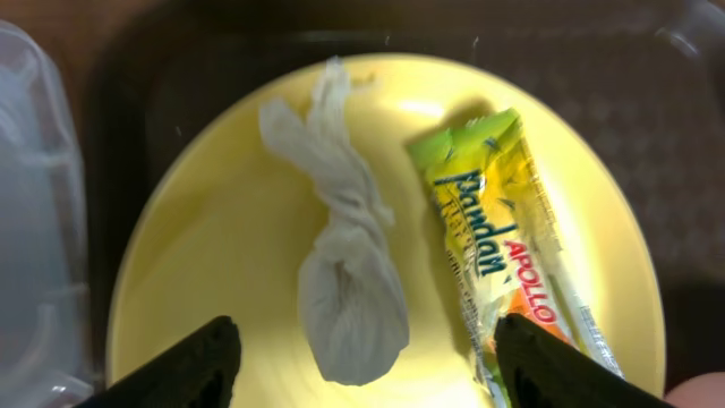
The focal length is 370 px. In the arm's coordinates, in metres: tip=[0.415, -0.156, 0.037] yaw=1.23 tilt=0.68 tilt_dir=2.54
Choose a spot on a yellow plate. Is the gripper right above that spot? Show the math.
Yellow plate: at (232, 221)
Going straight down, the gripper lands at: (339, 318)
Gap right in the image ~ -0.040 m
Gap up in the image ~ 0.034 m
Image right, in the arm's axes = (cos(yaw), sin(yaw)) = (cos(1.23), sin(1.23)) = (0.334, 0.942)
Image up, in the arm's axes = (-sin(yaw), cos(yaw)) = (-0.942, 0.334)
Move = gap right * image right + gap up * image up = -0.040 * (0.334, 0.942) + 0.034 * (-0.942, 0.334) = (-0.045, -0.026) m
Goal = tip + move = (0.415, -0.156) + (-0.045, -0.026) = (0.370, -0.182) m
Length of the move = sqrt((-0.045)**2 + (-0.026)**2) = 0.052 m
Lined up (within 0.02 m)? 0.052 >= 0.02, so no
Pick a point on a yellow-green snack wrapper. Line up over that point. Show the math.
Yellow-green snack wrapper: at (474, 163)
Going straight down, the gripper lands at: (339, 318)
Gap right in the image ~ 0.047 m
Gap up in the image ~ 0.058 m
Image right, in the arm's axes = (cos(yaw), sin(yaw)) = (cos(1.23), sin(1.23)) = (0.334, 0.942)
Image up, in the arm's axes = (-sin(yaw), cos(yaw)) = (-0.942, 0.334)
Move = gap right * image right + gap up * image up = 0.047 * (0.334, 0.942) + 0.058 * (-0.942, 0.334) = (-0.039, 0.064) m
Goal = tip + move = (0.415, -0.156) + (-0.039, 0.064) = (0.376, -0.092) m
Length of the move = sqrt((-0.039)**2 + 0.064**2) = 0.075 m
Lined up to begin with (within 0.02 m)? 0.075 >= 0.02, so no
